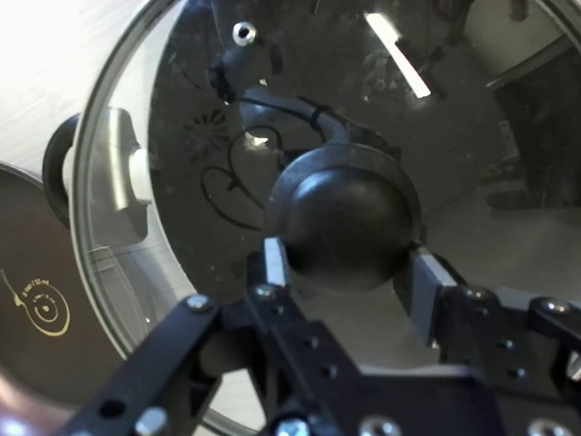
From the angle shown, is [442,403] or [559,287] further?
[559,287]

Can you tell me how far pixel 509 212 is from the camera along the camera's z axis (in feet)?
0.661

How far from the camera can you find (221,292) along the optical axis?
0.716ft

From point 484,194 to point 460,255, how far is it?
0.095 ft

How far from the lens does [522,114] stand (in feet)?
0.625

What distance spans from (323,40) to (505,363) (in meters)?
0.140

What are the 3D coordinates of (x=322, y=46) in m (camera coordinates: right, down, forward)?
(0.013, -0.071, 0.185)

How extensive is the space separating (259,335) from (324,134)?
105 mm

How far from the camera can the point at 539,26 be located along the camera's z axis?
181 mm

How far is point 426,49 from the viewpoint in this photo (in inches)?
7.23

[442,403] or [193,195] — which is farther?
[193,195]

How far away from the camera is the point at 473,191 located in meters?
0.199

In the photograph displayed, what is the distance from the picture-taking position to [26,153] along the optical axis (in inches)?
15.35

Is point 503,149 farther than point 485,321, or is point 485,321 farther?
point 503,149

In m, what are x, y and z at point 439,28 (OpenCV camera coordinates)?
(0.059, -0.075, 0.181)

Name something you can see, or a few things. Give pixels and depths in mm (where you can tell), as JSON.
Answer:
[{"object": "knob", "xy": [349, 218], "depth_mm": 156}, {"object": "glass lid", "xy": [446, 181]}]

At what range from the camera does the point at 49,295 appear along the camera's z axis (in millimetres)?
417

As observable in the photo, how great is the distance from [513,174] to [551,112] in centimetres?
2.8
